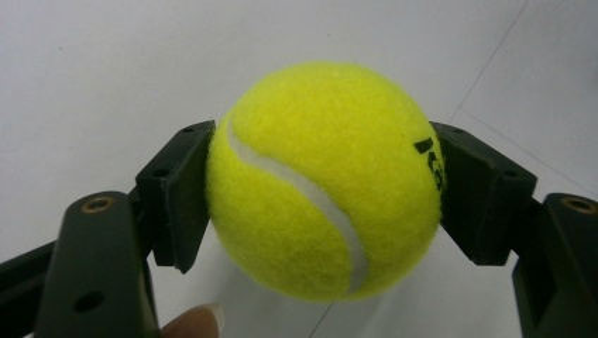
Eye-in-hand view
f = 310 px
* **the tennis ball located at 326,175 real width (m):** 0.066
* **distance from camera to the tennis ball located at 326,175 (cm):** 7.2
